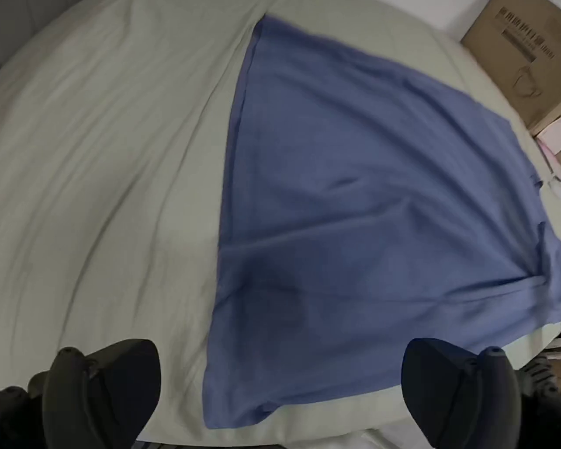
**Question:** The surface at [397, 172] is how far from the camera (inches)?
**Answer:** Around 9.5 inches.

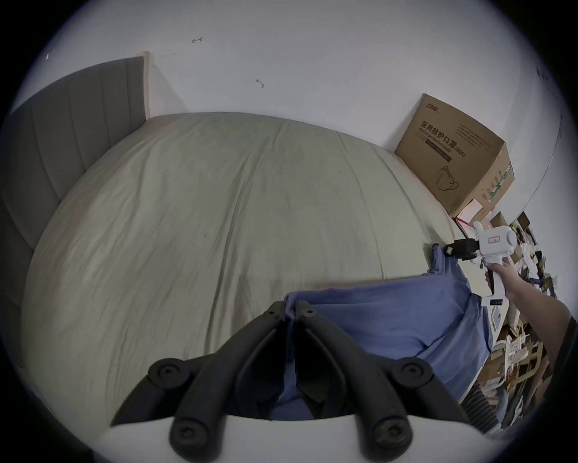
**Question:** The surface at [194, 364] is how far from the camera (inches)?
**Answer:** Around 2.0 inches.

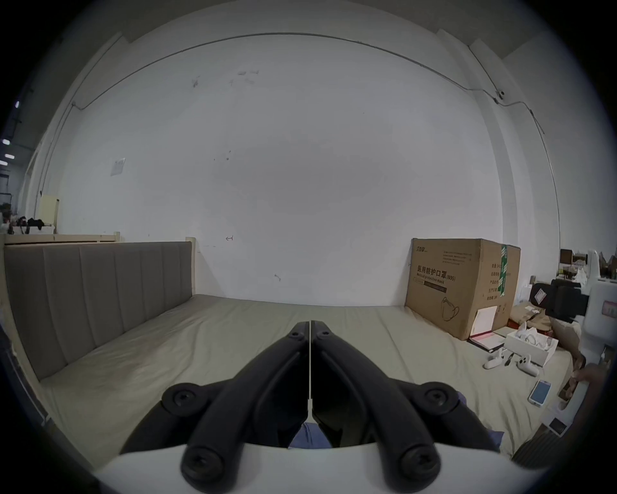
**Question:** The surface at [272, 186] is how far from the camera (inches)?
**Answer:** Around 43.9 inches.

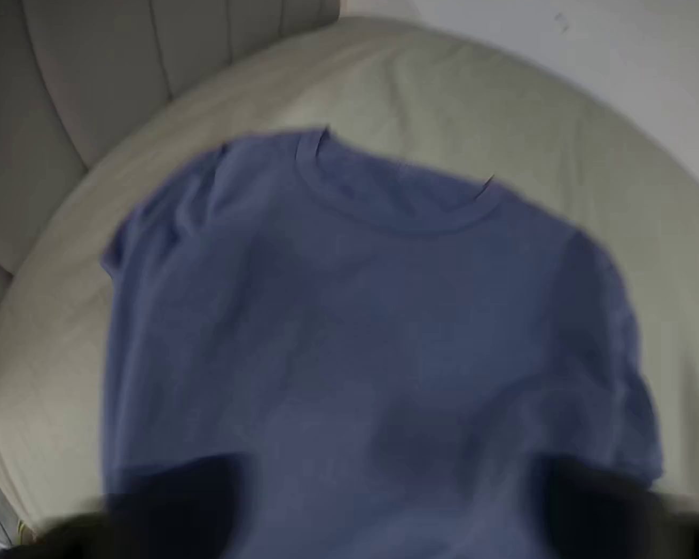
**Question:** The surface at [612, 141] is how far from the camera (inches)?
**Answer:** Around 16.4 inches.

